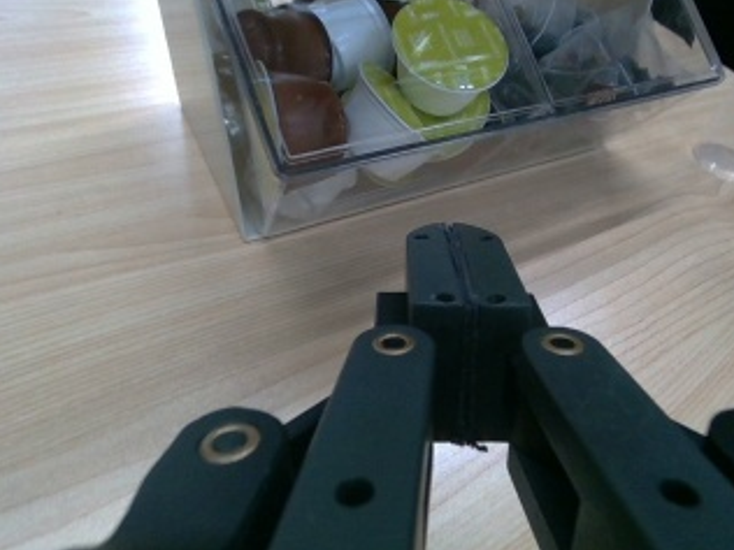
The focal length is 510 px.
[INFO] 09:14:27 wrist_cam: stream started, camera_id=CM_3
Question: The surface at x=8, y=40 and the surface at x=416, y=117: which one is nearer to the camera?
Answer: the surface at x=416, y=117

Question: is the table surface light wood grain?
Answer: Yes, light wood grain.

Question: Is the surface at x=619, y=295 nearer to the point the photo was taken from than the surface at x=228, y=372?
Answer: no

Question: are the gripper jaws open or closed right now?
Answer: The gripper jaws are closed, with the two fingertips pressed together.

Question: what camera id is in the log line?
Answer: The camera id is CM_3.

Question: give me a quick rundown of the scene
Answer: A dark gripper with brass-ringed joints reaches in from the bottom over a light wood-grain table. Ahead of it is a clear plastic container with compartments, holding brown and white pods with green lids on the left and what look like mesh sachets on the right.

